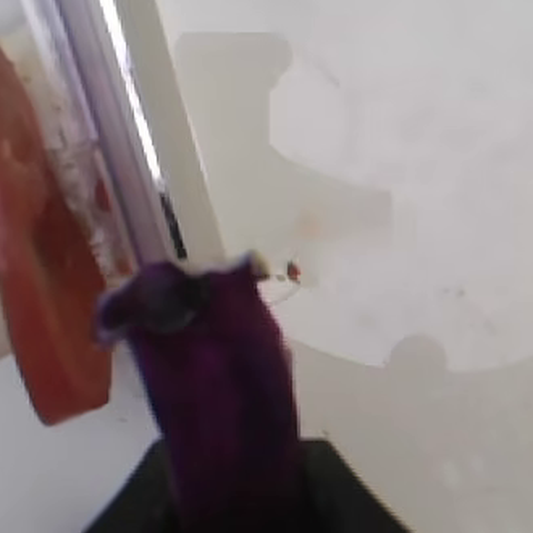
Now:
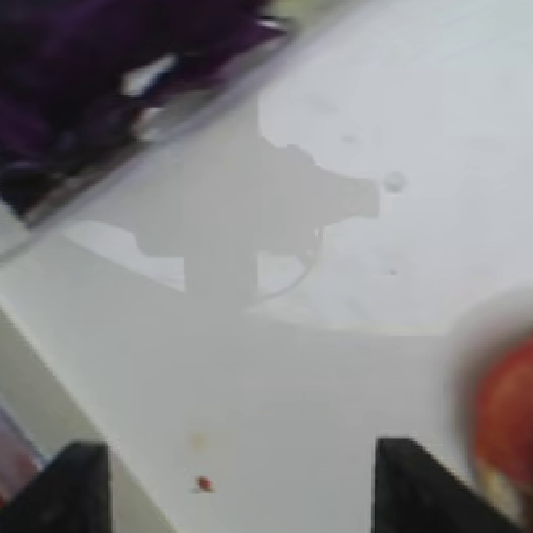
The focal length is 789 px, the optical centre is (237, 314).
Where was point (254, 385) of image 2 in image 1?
[388, 173]
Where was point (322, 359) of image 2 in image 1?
[470, 165]
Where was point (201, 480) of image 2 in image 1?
[290, 266]
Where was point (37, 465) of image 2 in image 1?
[123, 196]
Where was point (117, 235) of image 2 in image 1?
out of view
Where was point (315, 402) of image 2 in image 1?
[445, 214]
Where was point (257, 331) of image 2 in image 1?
[413, 111]
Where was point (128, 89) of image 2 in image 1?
out of view
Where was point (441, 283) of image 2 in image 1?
out of view
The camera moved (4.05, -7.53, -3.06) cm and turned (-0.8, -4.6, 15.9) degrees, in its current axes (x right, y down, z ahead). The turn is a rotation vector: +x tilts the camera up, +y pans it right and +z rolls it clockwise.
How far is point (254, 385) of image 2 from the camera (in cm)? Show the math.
Same point in image 1: (388, 173)
Lens distortion: small
With the camera's turn undone = (388, 173) rotated by (0.8, 4.6, -15.9) degrees = (407, 114)
Disparity in y = 114 - 385 = -271 px
Pixels from centre = 114 - 314 = -200 px
Depth = (focal length * move down - pixels from centre * move ahead) / disparity = (789 * (-7.53) - (-200) * (-3.06)) / (-271) = (-5941.17 - 612) / (-271) = -6553.17 / (-271) = 24.2 cm
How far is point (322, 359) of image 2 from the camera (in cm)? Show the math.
Same point in image 1: (470, 165)
Lens distortion: small
With the camera's turn undone = (470, 165) rotated by (0.8, 4.6, -15.9) degrees = (487, 81)
Disparity in y = 81 - 359 = -278 px
Pixels from centre = 81 - 314 = -233 px
Depth = (focal length * move down - pixels from centre * move ahead) / disparity = (789 * (-7.53) - (-233) * (-3.06)) / (-278) = (-5941.17 - 712.98) / (-278) = -6654.15 / (-278) = 23.9 cm
